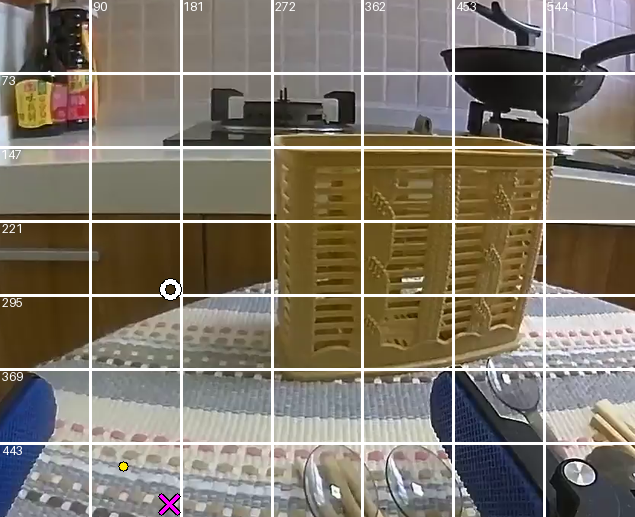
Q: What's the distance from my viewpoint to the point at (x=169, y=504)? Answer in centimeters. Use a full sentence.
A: Relative to the camera, the point at (x=169, y=504) sits at a depth of 19.3 centimeters.
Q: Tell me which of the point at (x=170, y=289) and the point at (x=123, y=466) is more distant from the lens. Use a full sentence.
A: Between the point at (x=170, y=289) and the point at (x=123, y=466), the greater distance from the camera belongs to the point at (x=170, y=289).
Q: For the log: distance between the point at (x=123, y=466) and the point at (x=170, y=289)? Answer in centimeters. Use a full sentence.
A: In the real scene, the point at (x=123, y=466) and the point at (x=170, y=289) are separated by 25.7 centimeters, point to point.
